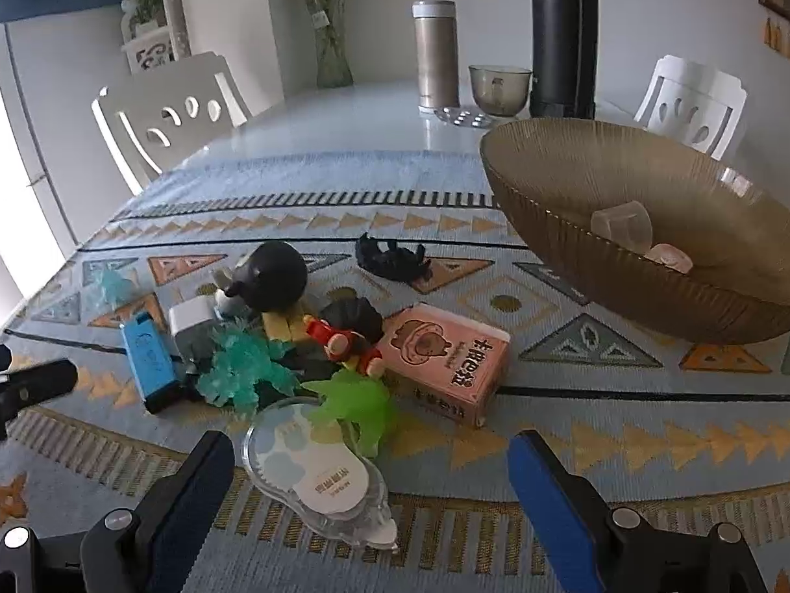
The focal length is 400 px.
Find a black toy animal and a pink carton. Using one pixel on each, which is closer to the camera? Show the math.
Black toy animal: at (393, 258), depth ≈ 24.0 cm
Pink carton: at (445, 365), depth ≈ 17.0 cm
Compare the depths: 17.0 < 24.0
Closer: pink carton
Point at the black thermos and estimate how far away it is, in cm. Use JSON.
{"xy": [562, 11], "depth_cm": 37.8}
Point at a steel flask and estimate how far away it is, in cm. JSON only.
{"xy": [435, 53], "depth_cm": 51.0}
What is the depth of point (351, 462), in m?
0.145
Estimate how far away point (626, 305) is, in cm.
16.4
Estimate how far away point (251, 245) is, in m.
0.300
